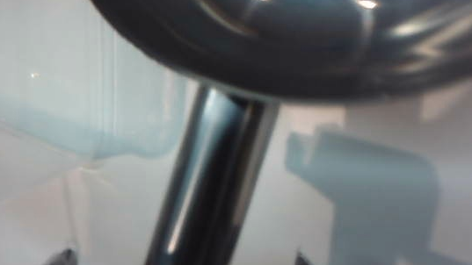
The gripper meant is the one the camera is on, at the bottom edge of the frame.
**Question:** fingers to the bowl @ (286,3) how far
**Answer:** 7.8 cm

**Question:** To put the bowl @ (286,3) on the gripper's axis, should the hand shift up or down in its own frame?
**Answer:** up

